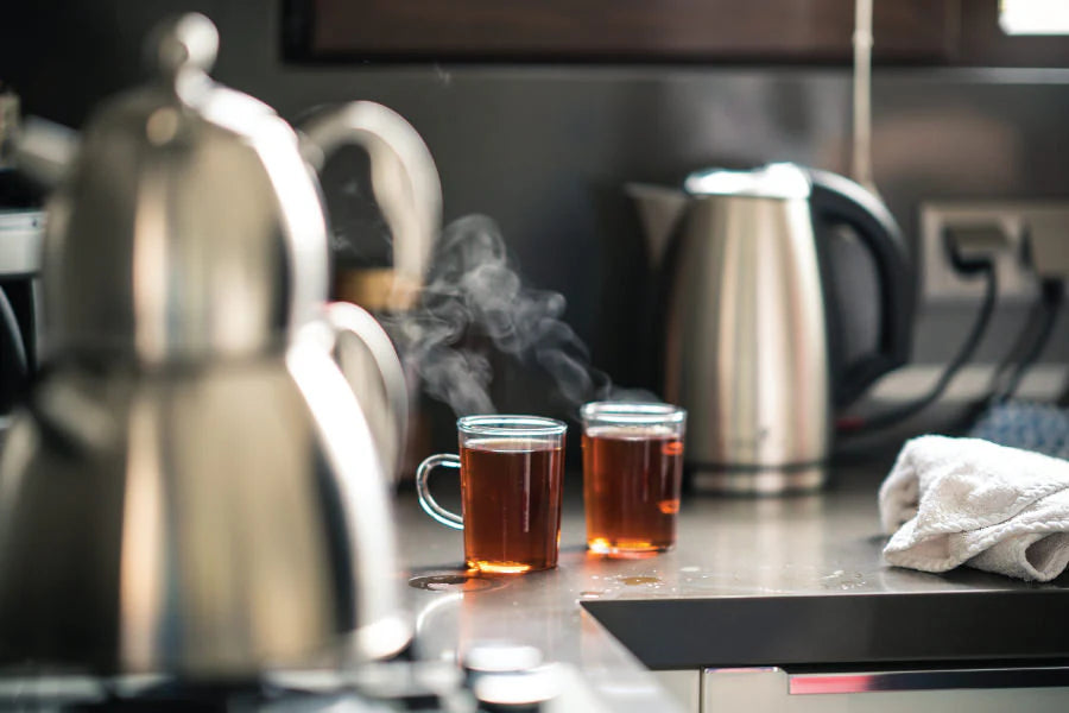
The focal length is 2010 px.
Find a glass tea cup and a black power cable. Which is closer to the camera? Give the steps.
Glass tea cup: pixel (504, 491), depth ≈ 114.3 cm
Black power cable: pixel (957, 360), depth ≈ 151.9 cm
Comparison: 114.3 < 151.9
Closer to the camera: glass tea cup
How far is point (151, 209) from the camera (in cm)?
80.9
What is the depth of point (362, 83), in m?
1.43
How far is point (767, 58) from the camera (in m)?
1.49
